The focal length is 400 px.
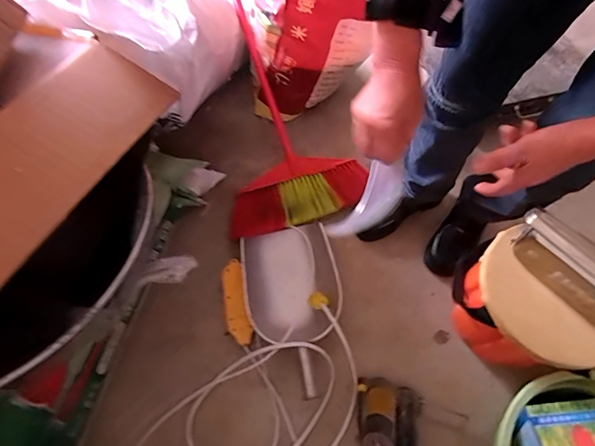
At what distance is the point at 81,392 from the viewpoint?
29.24 inches

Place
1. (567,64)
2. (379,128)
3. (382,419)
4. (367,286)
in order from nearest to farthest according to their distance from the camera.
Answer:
1. (379,128)
2. (382,419)
3. (367,286)
4. (567,64)

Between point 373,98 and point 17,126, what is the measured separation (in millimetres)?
455

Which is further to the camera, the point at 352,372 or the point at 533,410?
the point at 352,372

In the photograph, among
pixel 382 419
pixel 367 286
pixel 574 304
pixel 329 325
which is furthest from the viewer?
pixel 367 286

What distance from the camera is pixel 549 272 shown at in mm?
638

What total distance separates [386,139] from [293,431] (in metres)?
0.614

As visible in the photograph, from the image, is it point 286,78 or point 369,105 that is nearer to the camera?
point 369,105

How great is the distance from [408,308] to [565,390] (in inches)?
12.29

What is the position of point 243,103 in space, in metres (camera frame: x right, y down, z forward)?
(-0.157, -0.353, 1.125)

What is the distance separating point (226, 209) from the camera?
101.6 cm

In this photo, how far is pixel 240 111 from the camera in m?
1.118

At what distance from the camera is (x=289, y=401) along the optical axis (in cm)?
82.3

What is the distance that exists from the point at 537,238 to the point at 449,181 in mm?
258

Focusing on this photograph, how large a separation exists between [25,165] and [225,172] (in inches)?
23.06

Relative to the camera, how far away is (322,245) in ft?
3.114

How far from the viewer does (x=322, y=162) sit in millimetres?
995

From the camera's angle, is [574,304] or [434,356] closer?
[574,304]

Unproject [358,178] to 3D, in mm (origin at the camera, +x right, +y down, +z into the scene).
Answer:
(153, -115, 973)

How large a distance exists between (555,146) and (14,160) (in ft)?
2.054

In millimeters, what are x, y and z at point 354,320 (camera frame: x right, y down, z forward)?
(128, 212, 917)

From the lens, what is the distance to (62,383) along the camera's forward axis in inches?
26.02

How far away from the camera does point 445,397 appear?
32.96 inches
